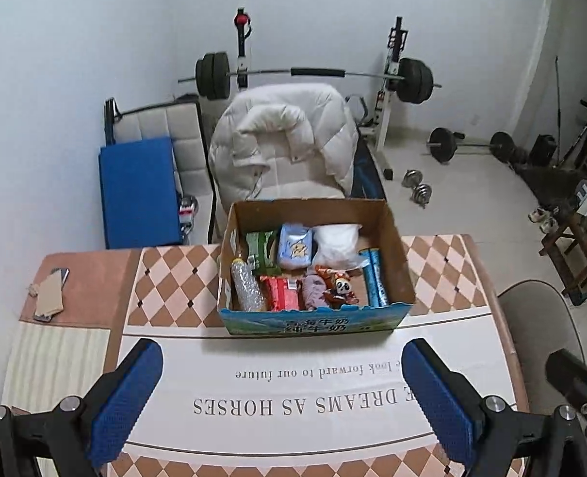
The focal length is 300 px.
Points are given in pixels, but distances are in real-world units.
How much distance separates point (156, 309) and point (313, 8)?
2021 mm

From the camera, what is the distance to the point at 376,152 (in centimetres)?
218.1

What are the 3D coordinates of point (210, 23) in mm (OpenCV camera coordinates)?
(-534, -1468, 1572)

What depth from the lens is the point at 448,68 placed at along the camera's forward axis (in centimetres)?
190.7

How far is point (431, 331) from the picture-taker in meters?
0.561

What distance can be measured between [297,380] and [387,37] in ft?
7.344

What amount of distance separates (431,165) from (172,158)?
1.973m

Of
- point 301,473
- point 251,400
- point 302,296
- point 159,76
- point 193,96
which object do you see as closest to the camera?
point 301,473

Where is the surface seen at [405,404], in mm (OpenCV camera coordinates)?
(212, 305, 464)

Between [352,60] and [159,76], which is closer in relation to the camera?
[159,76]

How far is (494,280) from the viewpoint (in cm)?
152.5

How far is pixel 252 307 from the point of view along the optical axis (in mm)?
545

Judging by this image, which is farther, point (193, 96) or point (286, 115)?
point (193, 96)

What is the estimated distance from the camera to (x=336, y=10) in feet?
5.190

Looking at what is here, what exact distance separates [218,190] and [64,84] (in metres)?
0.801

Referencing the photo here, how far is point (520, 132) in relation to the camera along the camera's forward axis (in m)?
2.291

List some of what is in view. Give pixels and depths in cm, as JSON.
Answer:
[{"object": "pale floor", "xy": [472, 186], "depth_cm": 208.7}, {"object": "blue mat", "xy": [138, 191], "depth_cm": 101.8}, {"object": "table", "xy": [181, 283], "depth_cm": 62.2}, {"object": "white puffer jacket", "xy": [283, 142], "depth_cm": 117.1}, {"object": "barbell", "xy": [312, 74], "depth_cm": 170.7}, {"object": "padded beige board", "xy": [165, 129], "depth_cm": 105.8}]

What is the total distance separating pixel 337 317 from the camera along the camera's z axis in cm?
49.0
